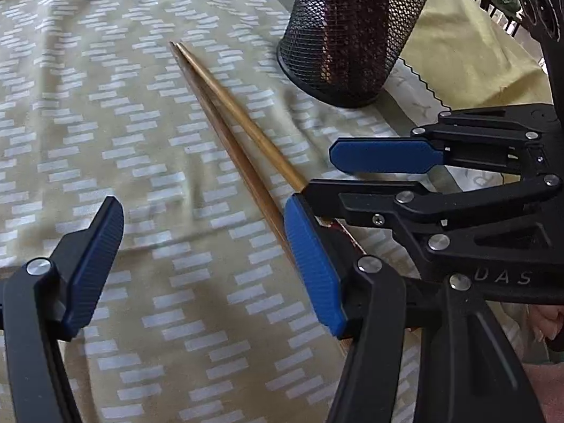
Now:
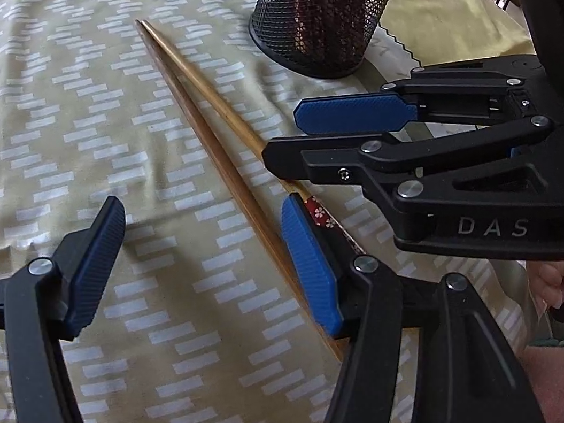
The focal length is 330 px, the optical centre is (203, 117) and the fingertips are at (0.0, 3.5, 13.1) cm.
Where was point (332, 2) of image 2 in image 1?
[358, 36]
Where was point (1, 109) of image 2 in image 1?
[37, 122]
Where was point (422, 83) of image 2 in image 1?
[449, 130]
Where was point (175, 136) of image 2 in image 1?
[210, 159]
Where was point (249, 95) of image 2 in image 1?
[279, 122]
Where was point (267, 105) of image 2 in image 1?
[294, 132]
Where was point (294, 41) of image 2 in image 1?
[320, 72]
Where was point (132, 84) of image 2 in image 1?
[168, 106]
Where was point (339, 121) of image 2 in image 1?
[371, 161]
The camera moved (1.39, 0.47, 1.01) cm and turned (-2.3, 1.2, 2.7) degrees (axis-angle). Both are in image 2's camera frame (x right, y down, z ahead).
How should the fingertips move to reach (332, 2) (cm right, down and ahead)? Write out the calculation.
Match in image 1: (358, 36)
Lens distortion: too large to triangulate
Depth ≈ 15.4 cm
Right of the camera ≈ 6.7 cm
Down from the camera ≈ -5.9 cm
Offset = (right, down, depth) - fingertips = (6.7, -5.9, 15.4) - (0.0, 3.5, 13.1) = (6.7, -9.4, 2.3) cm
Between the fingers? no
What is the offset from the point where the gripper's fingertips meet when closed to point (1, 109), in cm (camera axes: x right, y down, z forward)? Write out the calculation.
Match in image 1: (37, 122)
Lens distortion: too large to triangulate
Depth ≈ 15.4 cm
Right of the camera ≈ -10.9 cm
Down from the camera ≈ -0.4 cm
Offset = (right, down, depth) - fingertips = (-10.9, -0.4, 15.4) - (0.0, 3.5, 13.1) = (-10.9, -3.9, 2.3) cm
Between the fingers? no
